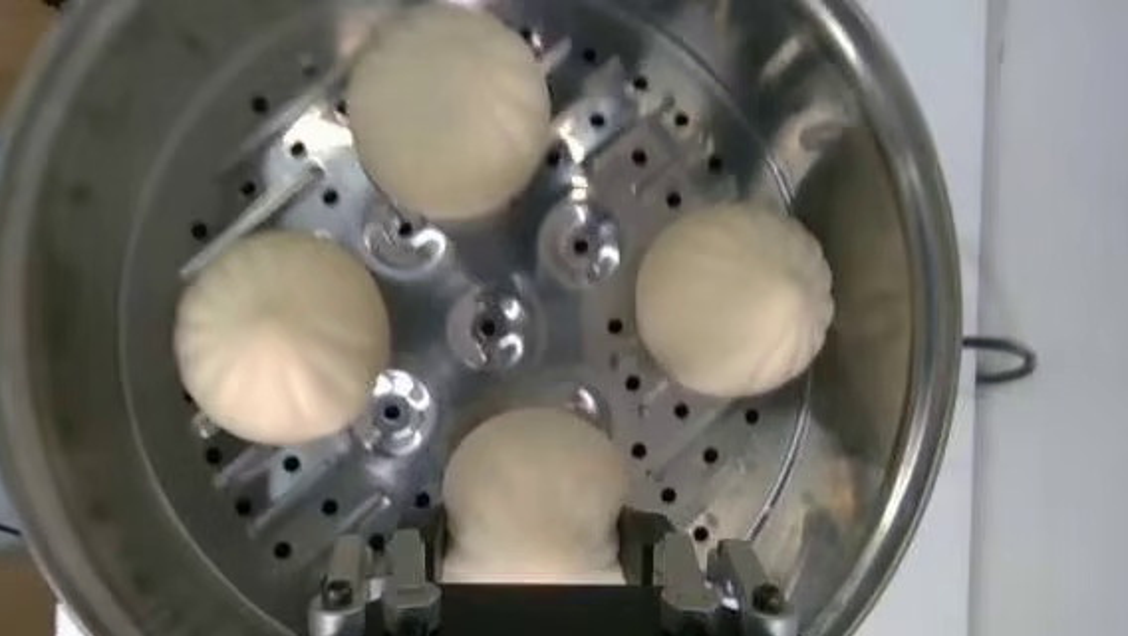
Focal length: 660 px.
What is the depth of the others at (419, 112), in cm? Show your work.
Physical span ≈ 7.4 cm
Edges: (346, 112), (551, 112)
Apparent span = 551 - 346 = 205 px
Depth = focal length · physical span / apparent span = 660 · 7.4 / 205 = 23.8 cm
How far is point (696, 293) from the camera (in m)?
0.247
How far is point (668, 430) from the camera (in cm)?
27.5
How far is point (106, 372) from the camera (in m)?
0.232
